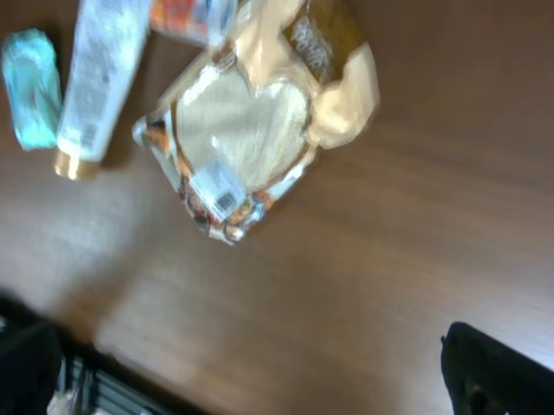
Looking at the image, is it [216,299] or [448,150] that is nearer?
[448,150]

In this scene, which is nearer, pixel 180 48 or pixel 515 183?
pixel 515 183

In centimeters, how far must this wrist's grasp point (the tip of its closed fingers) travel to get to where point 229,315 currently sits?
30.2

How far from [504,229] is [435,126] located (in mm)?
89

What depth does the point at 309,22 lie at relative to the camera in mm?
294

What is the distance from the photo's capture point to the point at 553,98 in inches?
10.12

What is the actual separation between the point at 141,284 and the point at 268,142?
0.231 meters

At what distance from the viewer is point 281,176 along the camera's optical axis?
1.041ft

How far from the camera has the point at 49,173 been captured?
443 mm

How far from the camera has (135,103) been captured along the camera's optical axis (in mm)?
376

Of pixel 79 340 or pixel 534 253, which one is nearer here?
pixel 534 253

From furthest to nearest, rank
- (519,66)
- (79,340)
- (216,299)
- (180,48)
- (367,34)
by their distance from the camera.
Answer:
(79,340) > (216,299) > (180,48) > (367,34) > (519,66)

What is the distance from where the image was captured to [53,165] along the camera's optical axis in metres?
0.437

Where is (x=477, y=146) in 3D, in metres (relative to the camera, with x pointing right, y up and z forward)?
(0.142, 0.043, 0.278)

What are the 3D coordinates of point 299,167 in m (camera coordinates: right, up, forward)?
(0.018, 0.033, 0.313)

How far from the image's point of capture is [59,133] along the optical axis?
36.1cm

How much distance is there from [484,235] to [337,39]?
0.182 m

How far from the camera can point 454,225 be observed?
0.960 ft

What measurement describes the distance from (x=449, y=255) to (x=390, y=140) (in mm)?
99

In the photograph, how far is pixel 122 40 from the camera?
34.1 cm

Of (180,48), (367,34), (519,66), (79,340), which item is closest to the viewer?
(519,66)

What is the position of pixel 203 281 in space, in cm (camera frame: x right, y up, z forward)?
(-7.7, -7.8, 38.8)

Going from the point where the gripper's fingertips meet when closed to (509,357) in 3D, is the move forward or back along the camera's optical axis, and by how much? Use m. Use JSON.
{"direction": "back", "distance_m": 0.018}

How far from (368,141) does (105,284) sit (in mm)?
348

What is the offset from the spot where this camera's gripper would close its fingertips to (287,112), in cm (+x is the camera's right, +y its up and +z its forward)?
(1.6, 11.2, 21.3)

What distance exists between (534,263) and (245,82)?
26.1cm

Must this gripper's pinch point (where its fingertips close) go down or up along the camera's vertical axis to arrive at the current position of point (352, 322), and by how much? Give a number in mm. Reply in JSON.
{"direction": "down", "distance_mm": 67}
